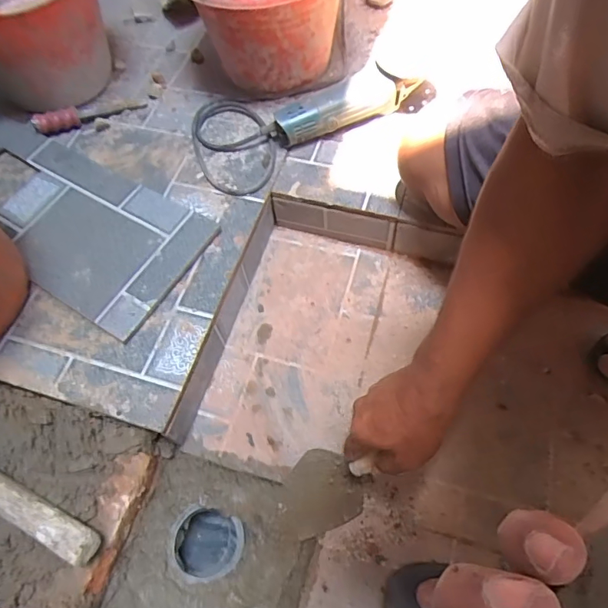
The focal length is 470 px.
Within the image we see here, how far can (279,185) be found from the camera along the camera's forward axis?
2.314ft

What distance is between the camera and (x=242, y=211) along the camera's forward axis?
0.685m

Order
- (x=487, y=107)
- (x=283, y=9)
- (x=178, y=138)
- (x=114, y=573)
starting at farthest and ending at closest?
(x=178, y=138) → (x=283, y=9) → (x=114, y=573) → (x=487, y=107)

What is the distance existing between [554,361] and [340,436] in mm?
307

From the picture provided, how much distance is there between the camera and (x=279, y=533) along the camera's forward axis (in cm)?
56.8

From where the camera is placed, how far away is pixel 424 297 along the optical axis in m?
0.695

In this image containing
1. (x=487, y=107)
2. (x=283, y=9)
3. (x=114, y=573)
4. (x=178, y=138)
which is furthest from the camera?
(x=178, y=138)

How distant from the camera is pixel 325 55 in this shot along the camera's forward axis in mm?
765

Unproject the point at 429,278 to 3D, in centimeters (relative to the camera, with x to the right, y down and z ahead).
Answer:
(18.9, -3.9, 70.7)

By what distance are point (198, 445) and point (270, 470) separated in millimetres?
102

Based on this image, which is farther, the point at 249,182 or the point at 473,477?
the point at 249,182

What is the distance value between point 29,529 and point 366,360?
0.440 metres

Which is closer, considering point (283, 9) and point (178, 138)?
point (283, 9)

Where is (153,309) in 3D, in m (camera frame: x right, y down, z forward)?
(-0.199, 0.008, 0.621)

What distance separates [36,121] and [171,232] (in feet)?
1.089

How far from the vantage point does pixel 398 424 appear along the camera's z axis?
0.425 metres

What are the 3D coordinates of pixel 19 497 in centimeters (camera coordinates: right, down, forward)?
(-31.4, 21.4, 51.8)

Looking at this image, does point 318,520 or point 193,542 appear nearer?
point 318,520

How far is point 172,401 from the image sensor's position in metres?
0.565

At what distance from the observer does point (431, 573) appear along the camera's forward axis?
511 millimetres

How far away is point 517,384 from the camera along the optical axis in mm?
628

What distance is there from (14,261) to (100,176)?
18.3cm

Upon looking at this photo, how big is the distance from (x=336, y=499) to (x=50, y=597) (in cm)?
32.8
